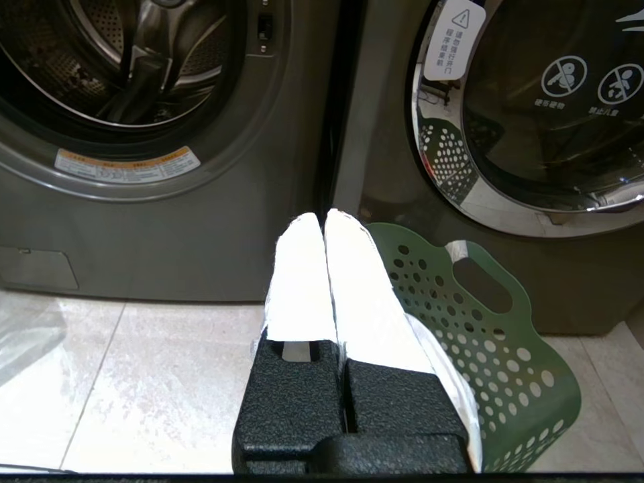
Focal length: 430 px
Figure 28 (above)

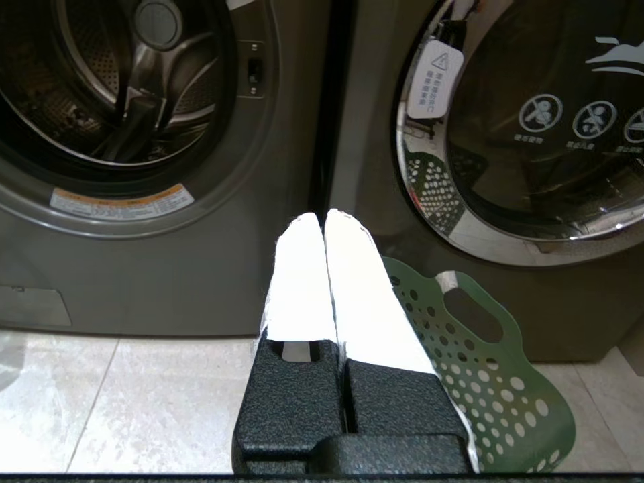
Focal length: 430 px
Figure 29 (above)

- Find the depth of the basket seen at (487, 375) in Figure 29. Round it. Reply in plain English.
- In camera coordinates, the basket seen at (487, 375) in Figure 29 has a depth of 64cm.
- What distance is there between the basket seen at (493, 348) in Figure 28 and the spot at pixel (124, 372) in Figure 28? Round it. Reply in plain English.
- The segment joining the basket seen at (493, 348) in Figure 28 and the spot at pixel (124, 372) in Figure 28 has a length of 63cm.
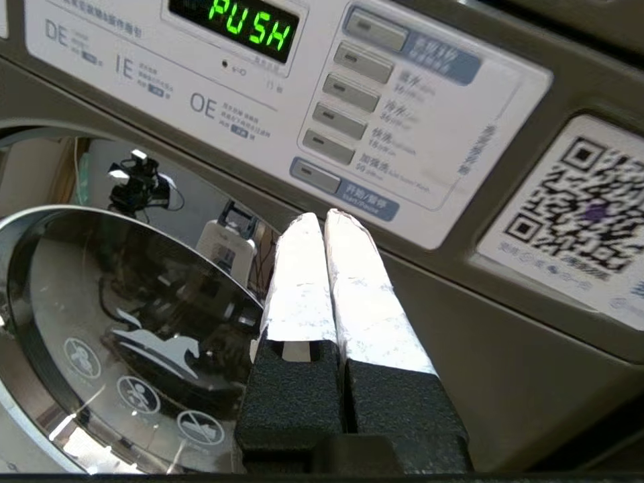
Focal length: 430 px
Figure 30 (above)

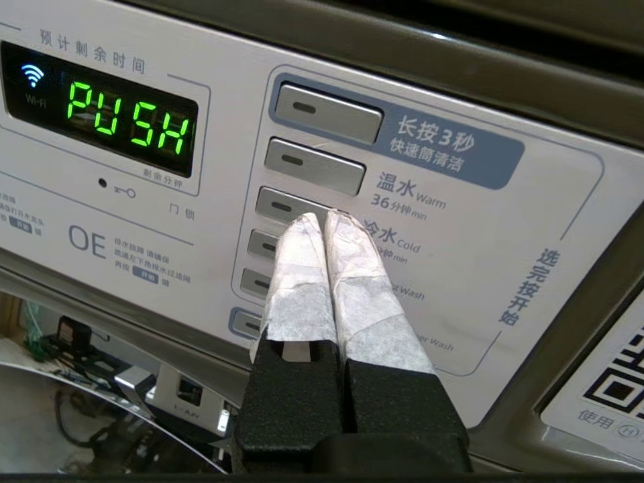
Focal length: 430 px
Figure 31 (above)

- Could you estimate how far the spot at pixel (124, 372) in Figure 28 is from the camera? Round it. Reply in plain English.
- Judging by eye, the spot at pixel (124, 372) in Figure 28 is 77cm from the camera.
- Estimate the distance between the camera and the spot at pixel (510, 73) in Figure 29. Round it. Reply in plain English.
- From the lens, the spot at pixel (510, 73) in Figure 29 is about 57cm away.
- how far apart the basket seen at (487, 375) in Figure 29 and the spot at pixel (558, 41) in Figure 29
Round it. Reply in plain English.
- The straight-line distance between the basket seen at (487, 375) in Figure 29 and the spot at pixel (558, 41) in Figure 29 is 45cm.
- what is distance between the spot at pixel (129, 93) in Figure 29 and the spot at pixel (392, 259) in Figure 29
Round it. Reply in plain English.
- The segment joining the spot at pixel (129, 93) in Figure 29 and the spot at pixel (392, 259) in Figure 29 has a length of 79cm.
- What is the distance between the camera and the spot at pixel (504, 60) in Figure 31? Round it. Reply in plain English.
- The distance between the lens and the spot at pixel (504, 60) in Figure 31 is 10cm.
